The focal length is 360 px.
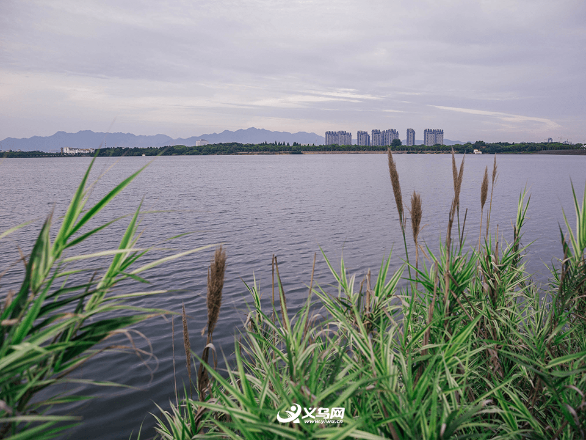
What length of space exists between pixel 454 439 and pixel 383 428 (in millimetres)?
444

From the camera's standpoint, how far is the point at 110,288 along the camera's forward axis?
2.10 m

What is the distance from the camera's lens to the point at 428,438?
1.97 metres

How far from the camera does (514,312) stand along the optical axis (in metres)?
4.18

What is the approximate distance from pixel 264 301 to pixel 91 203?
92.8 ft

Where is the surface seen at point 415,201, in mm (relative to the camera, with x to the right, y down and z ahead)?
(1014, -153, 2935)

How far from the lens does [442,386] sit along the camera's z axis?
2942 mm

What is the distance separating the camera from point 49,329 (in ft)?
5.82

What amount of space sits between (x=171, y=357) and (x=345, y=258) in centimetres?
883

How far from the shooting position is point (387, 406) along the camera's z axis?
2.18 meters

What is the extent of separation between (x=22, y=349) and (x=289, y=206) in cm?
2848

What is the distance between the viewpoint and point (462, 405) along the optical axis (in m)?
2.32

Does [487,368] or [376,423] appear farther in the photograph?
[487,368]

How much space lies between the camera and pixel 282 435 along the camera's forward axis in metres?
1.97

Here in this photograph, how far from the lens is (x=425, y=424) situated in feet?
6.59

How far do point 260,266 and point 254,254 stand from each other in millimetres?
1890

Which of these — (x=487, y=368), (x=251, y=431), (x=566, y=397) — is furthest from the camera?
(x=487, y=368)

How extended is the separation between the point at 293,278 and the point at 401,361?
36.2ft

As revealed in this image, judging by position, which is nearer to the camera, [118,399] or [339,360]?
[339,360]

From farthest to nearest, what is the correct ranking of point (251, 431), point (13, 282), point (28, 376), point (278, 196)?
point (278, 196)
point (13, 282)
point (251, 431)
point (28, 376)

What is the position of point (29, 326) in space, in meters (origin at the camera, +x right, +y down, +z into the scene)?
(-1.19, 0.48, 1.67)

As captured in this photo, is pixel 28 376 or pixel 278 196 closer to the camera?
pixel 28 376

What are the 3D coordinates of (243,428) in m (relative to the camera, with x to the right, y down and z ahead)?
(-0.28, 1.18, 2.05)
